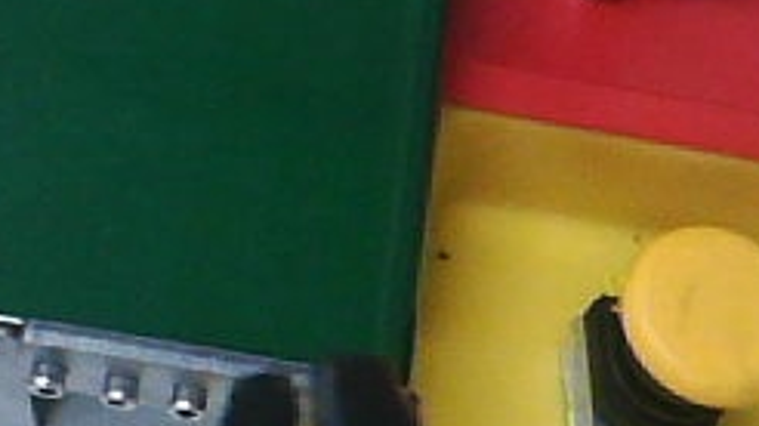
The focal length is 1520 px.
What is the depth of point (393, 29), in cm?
34.0
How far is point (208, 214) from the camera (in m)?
0.315
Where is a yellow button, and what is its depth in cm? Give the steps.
Location: (717, 322)
Edges: (673, 233), (755, 399)
Span in pixels = √((755 − 673)² + (399 − 233)²) = 185 px
Real span ≈ 3.6 cm
Distance from the camera = focal length × real span / span in pixels = 1520 × 3.6 / 185 = 29.6 cm
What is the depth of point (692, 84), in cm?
41.6
